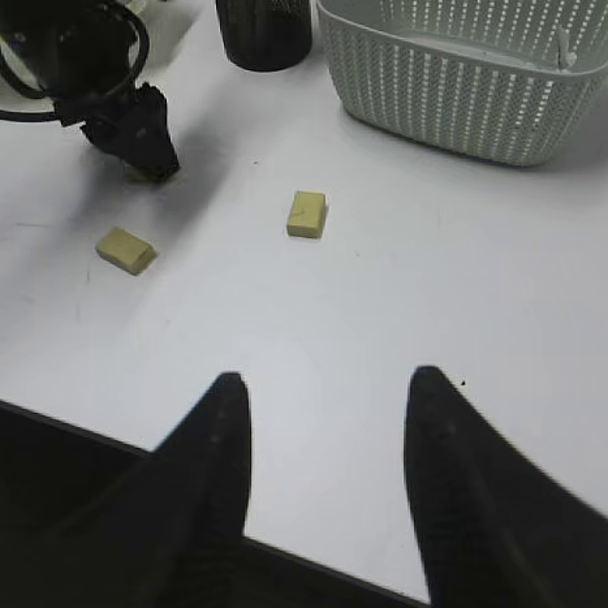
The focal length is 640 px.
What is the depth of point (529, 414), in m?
0.345
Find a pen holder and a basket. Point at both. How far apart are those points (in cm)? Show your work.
Pen holder: at (263, 33), depth ≈ 50.4 cm
Basket: at (477, 78), depth ≈ 39.4 cm
Gap across the image ≈ 16.0 cm
Depth gap = 50.4 - 39.4 = 11.0 cm
Distance = sqrt(gap across the image^2 + depth gap^2) = sqrt(16.0^2 + 11.0^2) = 19.4 cm
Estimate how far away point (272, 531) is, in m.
0.315
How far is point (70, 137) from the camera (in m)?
0.489
